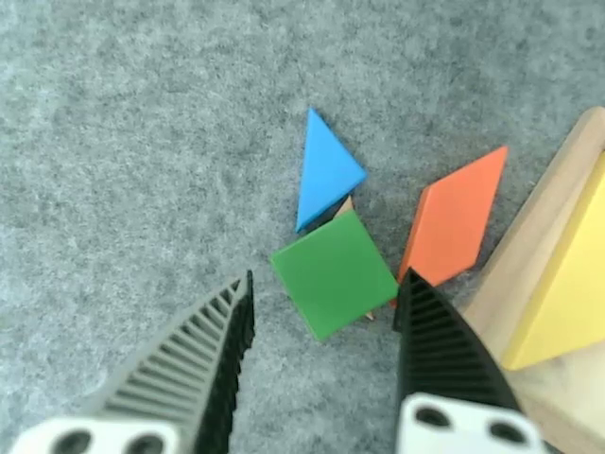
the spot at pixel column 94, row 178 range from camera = 15.0 cm.
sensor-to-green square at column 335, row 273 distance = 13.9 cm.
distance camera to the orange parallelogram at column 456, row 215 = 14.8 cm.
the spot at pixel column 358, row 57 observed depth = 15.5 cm.
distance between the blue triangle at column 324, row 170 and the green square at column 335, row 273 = 3.5 cm.
